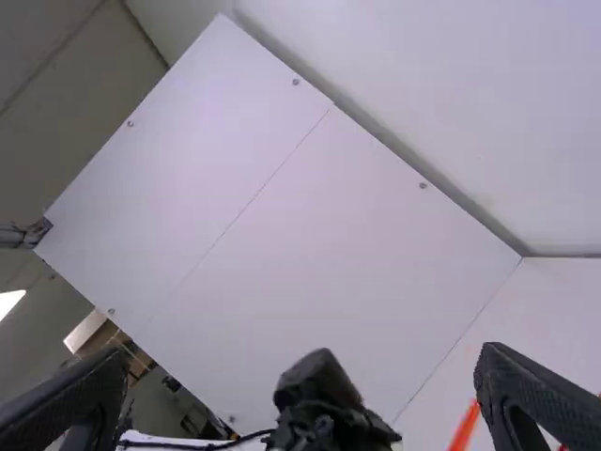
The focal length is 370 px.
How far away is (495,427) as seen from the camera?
8.7 centimetres

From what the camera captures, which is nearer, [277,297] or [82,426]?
[82,426]

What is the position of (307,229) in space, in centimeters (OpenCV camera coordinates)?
(1.4, 0.0, 88.4)

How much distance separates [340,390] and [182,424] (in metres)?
1.597

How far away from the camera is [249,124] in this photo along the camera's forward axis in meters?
0.903

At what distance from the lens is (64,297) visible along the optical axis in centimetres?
314.1

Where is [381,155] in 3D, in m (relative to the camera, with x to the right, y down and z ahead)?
(0.195, -0.182, 0.900)

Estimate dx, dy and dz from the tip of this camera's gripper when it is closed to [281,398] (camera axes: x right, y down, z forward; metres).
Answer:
(-0.020, 0.122, 0.246)

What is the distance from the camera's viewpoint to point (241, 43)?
0.919 meters

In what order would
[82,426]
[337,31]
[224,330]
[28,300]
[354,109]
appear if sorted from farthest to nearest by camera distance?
[28,300] > [354,109] > [224,330] > [337,31] > [82,426]

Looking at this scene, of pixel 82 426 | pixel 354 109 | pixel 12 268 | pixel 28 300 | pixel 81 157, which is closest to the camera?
pixel 82 426

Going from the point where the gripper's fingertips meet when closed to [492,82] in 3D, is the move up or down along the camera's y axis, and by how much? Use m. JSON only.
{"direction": "up", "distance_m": 0.255}

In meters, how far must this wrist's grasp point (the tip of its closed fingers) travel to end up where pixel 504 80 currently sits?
0.577

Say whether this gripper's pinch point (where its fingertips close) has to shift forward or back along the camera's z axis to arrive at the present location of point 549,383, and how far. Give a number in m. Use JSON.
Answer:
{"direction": "back", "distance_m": 0.026}

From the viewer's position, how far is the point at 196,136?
901 millimetres

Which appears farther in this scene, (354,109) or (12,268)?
(12,268)

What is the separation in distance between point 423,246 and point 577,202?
1.072ft

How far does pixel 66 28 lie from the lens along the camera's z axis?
59.99 inches

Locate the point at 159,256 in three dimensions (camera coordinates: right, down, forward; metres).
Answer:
(-0.341, 0.063, 0.879)

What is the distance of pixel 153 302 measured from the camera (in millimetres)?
871

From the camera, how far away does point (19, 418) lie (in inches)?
2.40

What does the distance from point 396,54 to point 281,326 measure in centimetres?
61.8

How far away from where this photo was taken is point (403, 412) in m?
0.838

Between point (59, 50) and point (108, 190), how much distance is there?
1.127 meters

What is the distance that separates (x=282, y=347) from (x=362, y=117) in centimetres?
60.0

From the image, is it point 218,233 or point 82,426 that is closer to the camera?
point 82,426

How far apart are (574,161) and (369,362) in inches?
22.57
